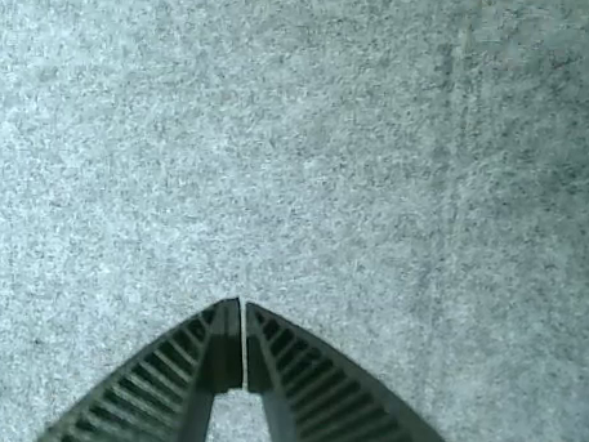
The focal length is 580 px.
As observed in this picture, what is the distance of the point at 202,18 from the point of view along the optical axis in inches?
11.82

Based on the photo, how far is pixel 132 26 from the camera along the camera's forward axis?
317mm

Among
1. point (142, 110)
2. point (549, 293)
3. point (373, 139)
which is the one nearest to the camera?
point (549, 293)

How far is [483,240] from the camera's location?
247 mm

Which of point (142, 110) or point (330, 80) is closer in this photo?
point (330, 80)

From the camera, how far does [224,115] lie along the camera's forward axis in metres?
0.294

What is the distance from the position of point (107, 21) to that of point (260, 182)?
0.440 ft

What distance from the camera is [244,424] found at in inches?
11.31

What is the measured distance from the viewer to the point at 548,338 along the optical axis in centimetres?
23.6

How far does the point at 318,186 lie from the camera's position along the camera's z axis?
0.275 metres

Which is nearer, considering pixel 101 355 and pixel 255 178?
pixel 255 178

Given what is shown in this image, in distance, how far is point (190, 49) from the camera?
0.303m

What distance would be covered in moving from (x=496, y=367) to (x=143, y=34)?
0.242 meters

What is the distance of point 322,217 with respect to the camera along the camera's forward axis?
0.898 ft

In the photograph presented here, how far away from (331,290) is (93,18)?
0.206 m

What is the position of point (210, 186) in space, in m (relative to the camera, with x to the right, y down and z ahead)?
(-0.043, -0.018, 0.297)

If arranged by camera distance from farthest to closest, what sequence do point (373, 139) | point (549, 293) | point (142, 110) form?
point (142, 110)
point (373, 139)
point (549, 293)

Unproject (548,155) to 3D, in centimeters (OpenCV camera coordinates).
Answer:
(10.2, -2.6, 23.9)

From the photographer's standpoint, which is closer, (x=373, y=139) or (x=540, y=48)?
(x=540, y=48)

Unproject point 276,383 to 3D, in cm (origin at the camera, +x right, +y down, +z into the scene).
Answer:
(-0.3, 2.9, 10.3)

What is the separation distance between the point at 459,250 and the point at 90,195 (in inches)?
7.97

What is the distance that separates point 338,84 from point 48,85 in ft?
0.591

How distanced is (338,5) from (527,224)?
0.130 meters
